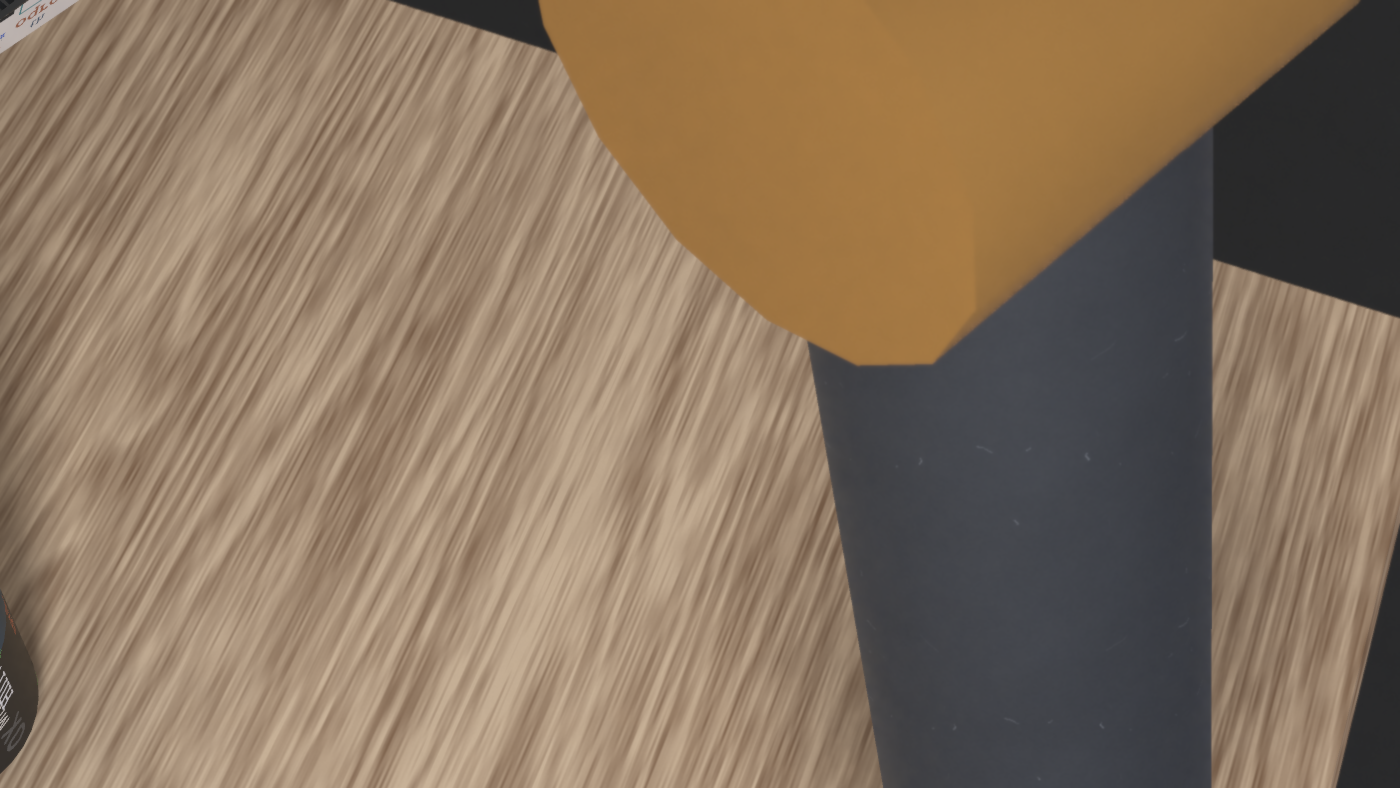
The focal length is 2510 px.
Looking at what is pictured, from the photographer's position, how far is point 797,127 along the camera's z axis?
34.5cm

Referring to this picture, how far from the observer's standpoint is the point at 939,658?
45.7 cm

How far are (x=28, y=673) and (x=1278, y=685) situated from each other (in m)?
0.40

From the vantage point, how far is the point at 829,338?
37.6cm

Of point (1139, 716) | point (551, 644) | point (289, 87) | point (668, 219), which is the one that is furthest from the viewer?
point (289, 87)

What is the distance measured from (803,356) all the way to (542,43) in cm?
128.2

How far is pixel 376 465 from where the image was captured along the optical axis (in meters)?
0.85

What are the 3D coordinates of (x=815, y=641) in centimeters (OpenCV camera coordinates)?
(3.8, 8.1, 82.7)

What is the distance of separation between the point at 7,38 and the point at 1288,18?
22.77 inches

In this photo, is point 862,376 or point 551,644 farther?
point 551,644

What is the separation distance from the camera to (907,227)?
13.34 inches

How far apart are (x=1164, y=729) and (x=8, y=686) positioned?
41.0 centimetres

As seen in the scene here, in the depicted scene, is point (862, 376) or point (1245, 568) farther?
point (1245, 568)

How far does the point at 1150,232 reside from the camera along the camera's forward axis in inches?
15.06

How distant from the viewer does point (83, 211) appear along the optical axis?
2.956 ft

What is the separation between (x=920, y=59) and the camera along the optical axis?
314 mm

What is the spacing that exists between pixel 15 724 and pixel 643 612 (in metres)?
0.20

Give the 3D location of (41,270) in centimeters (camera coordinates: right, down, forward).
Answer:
(-23.2, -4.4, 88.7)

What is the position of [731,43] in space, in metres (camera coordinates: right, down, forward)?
(0.004, -0.048, 0.344)

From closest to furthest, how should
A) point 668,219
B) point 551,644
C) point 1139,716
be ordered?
point 668,219 < point 1139,716 < point 551,644

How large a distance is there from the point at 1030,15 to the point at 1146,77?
24mm

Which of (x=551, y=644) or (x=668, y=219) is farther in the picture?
(x=551, y=644)

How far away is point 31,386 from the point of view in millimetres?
863
